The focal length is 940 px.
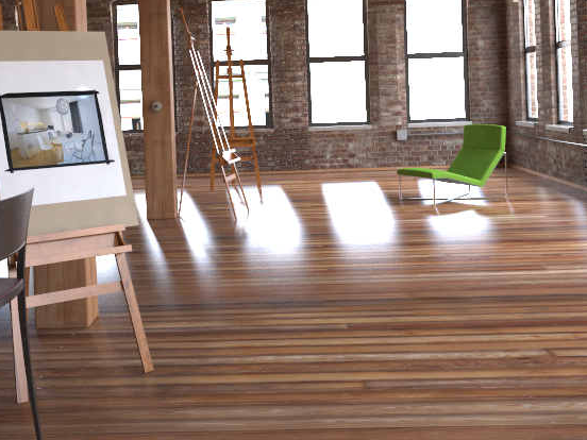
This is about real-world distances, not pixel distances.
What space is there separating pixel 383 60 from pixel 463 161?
3960mm

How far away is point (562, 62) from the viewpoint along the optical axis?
39.2 ft

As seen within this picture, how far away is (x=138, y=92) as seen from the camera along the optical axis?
1426 cm

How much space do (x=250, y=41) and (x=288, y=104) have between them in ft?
3.74

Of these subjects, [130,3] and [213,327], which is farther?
[130,3]

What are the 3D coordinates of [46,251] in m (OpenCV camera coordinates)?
(-1.07, 0.14, 4.08)

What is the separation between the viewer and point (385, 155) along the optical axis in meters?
14.3

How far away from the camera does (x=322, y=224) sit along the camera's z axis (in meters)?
8.78

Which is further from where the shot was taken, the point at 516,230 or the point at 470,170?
the point at 470,170

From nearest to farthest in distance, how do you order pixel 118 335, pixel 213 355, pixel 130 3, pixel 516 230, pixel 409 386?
pixel 409 386 → pixel 213 355 → pixel 118 335 → pixel 516 230 → pixel 130 3

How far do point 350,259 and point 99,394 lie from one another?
3235 millimetres

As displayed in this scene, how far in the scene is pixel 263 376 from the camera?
422 centimetres

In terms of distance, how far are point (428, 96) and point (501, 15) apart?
1610 millimetres

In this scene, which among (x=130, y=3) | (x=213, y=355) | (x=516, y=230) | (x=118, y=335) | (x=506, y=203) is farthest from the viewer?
(x=130, y=3)

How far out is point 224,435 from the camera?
3534mm

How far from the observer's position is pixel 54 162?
4154 millimetres

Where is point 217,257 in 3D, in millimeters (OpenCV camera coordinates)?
(-578, 283, 7201)

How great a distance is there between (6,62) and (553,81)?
30.8 feet

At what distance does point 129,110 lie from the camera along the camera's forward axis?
14290mm

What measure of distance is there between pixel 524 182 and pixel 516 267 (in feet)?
18.5

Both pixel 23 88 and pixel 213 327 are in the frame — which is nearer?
pixel 23 88

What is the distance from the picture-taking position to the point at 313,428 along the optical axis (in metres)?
3.59

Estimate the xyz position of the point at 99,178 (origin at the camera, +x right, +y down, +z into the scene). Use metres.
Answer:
(-0.89, -0.19, 4.29)
